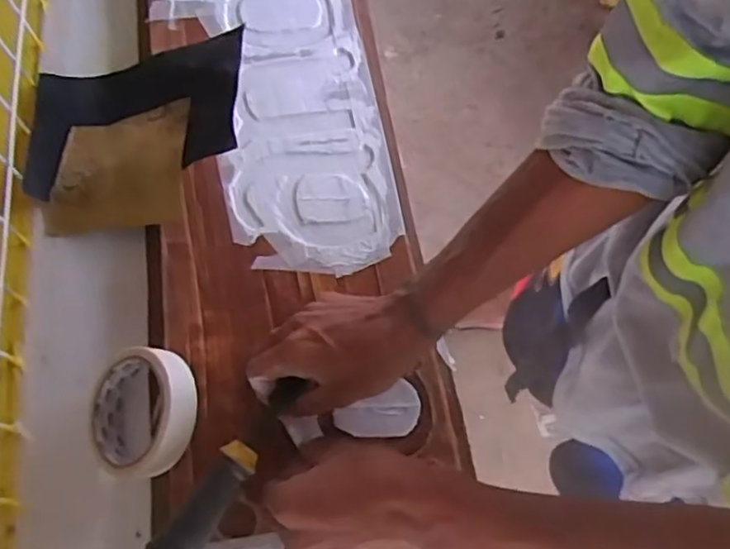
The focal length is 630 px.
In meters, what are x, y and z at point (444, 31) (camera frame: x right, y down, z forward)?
(0.207, -0.631, 1.629)

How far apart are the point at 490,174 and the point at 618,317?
3.595ft

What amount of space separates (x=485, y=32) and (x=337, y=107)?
1196 millimetres

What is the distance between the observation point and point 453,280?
0.404 metres

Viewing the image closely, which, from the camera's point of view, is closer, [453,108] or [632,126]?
[632,126]

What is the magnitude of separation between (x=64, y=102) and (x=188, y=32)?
139mm

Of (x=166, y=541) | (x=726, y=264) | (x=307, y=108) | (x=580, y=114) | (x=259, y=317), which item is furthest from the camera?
(x=307, y=108)

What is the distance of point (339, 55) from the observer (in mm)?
608

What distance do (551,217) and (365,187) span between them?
0.695 ft

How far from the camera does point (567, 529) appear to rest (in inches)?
12.62

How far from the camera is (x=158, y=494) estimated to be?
0.459m

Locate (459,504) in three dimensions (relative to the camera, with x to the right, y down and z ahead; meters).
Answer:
(0.052, 0.127, 0.348)

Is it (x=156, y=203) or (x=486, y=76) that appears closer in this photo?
(x=156, y=203)

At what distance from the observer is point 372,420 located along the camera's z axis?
48.3 centimetres

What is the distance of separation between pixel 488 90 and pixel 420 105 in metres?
0.179

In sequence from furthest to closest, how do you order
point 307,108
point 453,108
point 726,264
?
1. point 453,108
2. point 307,108
3. point 726,264

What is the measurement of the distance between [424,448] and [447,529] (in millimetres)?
130

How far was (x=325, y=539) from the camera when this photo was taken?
371 millimetres

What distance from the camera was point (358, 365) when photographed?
0.420 meters

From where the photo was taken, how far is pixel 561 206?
0.378m

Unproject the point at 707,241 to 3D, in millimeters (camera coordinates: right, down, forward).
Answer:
(180, -17, 329)

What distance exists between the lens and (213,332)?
50.0 centimetres
